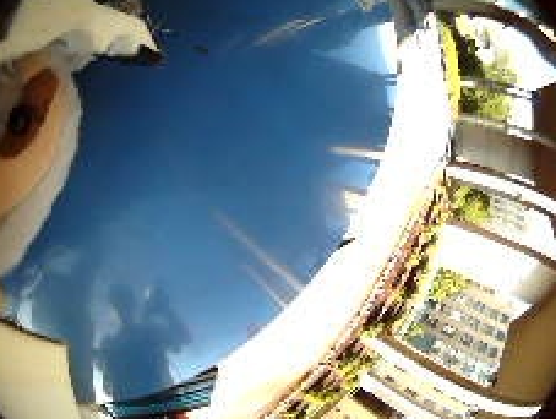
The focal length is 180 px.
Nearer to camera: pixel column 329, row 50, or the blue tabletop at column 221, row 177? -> The blue tabletop at column 221, row 177.
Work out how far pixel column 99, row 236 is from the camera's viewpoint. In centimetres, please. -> About 8.0 centimetres.
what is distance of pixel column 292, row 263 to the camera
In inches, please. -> About 8.2 inches.
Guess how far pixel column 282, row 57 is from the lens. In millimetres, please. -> About 121 millimetres.
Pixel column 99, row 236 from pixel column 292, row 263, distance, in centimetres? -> About 18.3 centimetres.
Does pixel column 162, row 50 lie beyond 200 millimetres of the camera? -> No.
